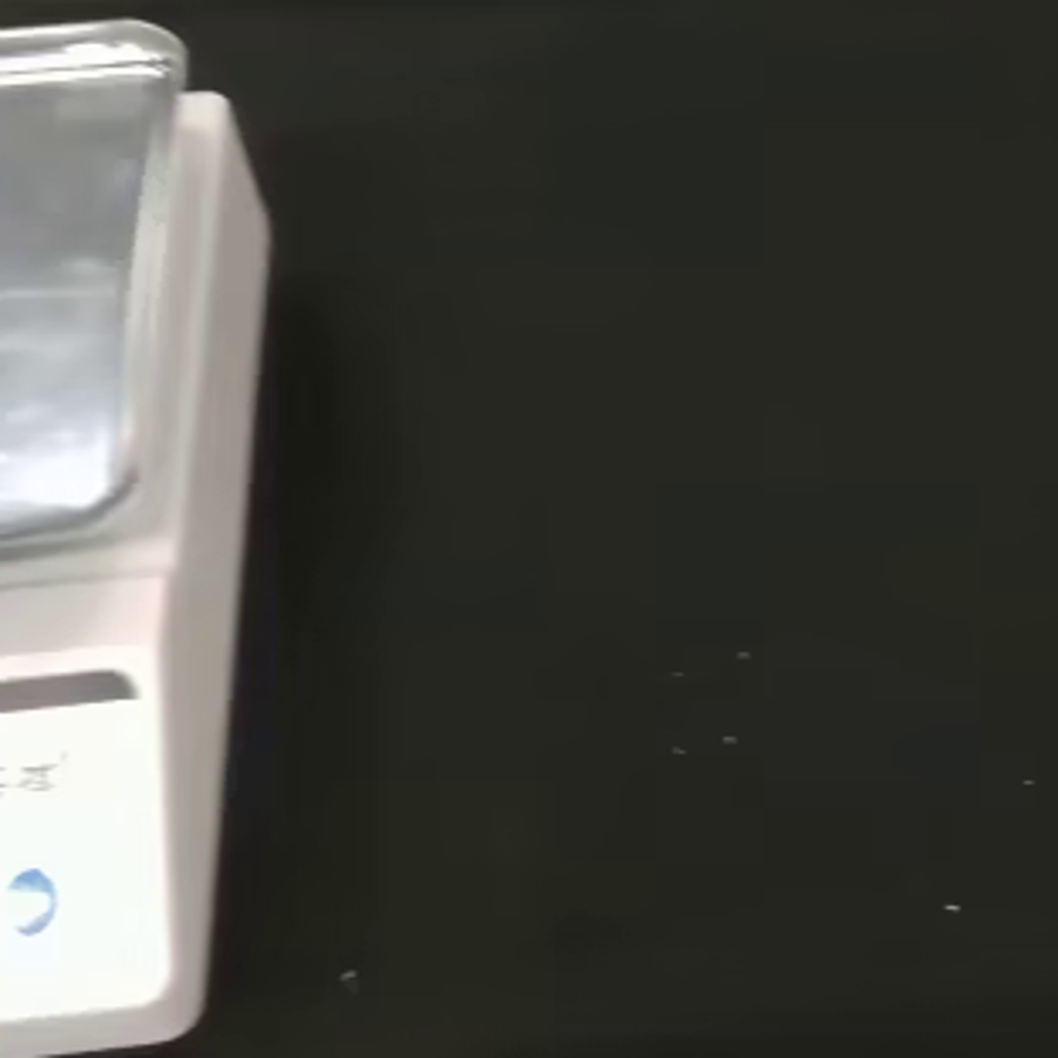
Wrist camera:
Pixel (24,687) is 5.0 centimetres above the table.
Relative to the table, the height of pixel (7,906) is 3.3 centimetres.
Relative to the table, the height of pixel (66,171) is 7.2 centimetres.
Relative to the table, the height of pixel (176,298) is 6.0 centimetres.
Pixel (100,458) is 7.0 centimetres above the table.
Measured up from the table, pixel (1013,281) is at 0.0 centimetres.
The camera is 39.8 centimetres above the table.
